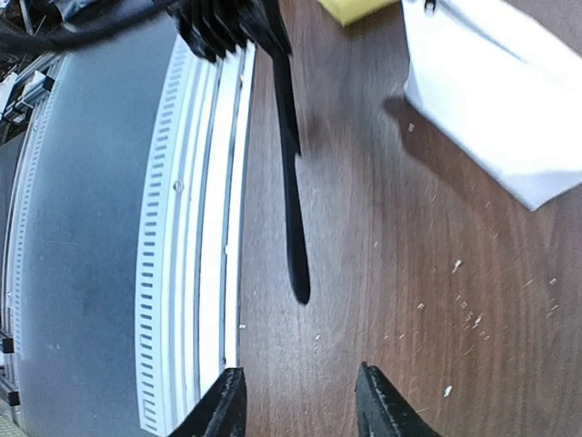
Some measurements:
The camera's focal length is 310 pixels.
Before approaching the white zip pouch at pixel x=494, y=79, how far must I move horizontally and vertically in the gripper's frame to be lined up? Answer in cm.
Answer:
The sideways and vertical offset from the gripper's axis to the white zip pouch at pixel x=494, y=79 is 12.8 cm to the right and 10.5 cm up.
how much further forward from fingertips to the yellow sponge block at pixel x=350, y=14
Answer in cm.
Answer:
About 28.3 cm.
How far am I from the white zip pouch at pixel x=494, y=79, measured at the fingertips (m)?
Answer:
About 0.204 m from the white zip pouch at pixel x=494, y=79.
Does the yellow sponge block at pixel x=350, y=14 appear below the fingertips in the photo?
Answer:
No.
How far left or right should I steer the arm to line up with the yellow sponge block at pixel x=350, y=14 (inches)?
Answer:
Looks like 2.2 in to the right.
